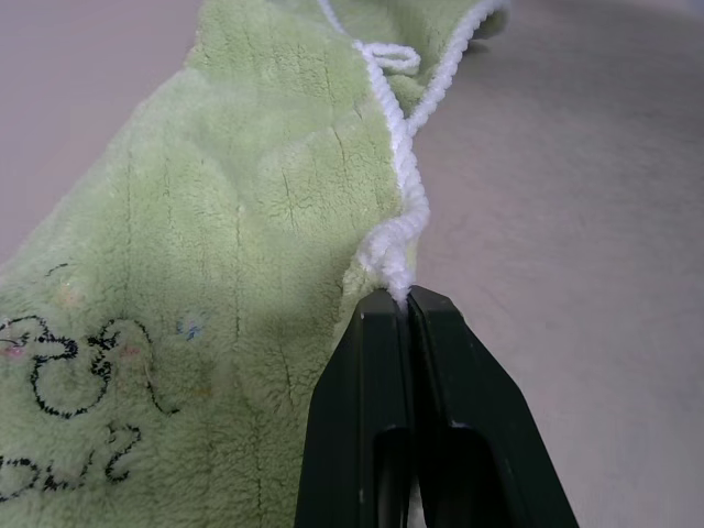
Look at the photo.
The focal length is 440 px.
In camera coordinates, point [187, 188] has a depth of 0.135 metres.
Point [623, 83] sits 0.238 metres from the camera.
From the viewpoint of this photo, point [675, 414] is 0.125 metres away.
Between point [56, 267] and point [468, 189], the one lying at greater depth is point [468, 189].
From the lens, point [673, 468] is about 0.116 metres away.
